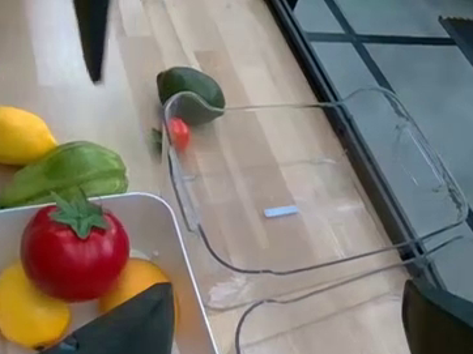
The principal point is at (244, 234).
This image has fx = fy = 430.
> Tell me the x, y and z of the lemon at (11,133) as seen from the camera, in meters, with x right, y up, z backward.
(-0.197, 0.085, -0.357)
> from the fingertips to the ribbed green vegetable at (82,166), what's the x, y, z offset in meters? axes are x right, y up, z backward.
(-0.141, 0.074, -0.235)
